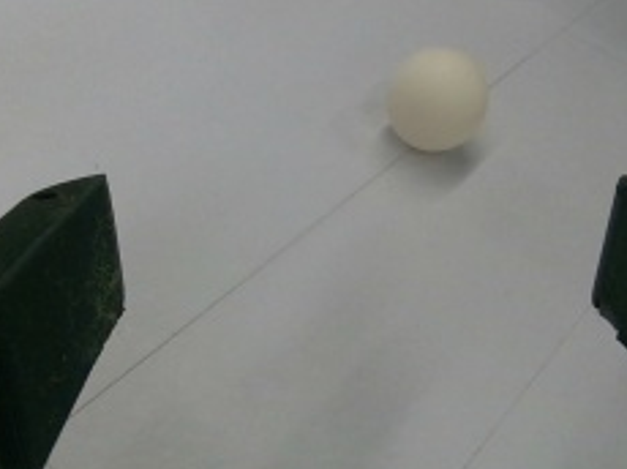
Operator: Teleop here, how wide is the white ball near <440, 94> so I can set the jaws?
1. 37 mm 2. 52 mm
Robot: 1
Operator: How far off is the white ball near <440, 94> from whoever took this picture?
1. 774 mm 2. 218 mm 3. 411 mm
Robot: 2
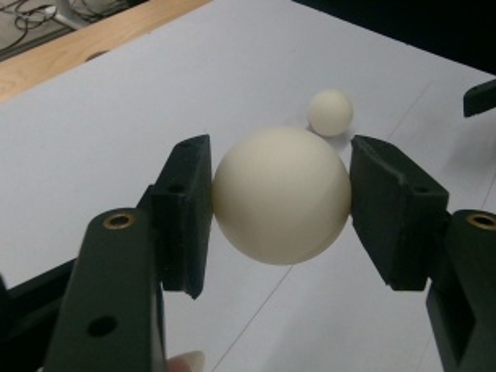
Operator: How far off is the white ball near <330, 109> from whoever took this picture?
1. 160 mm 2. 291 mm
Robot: 2
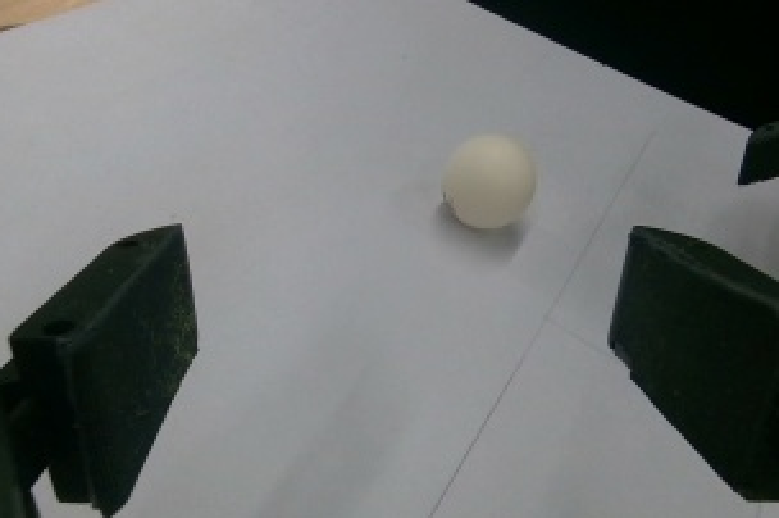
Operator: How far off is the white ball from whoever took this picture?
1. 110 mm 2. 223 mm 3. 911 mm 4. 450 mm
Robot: 2
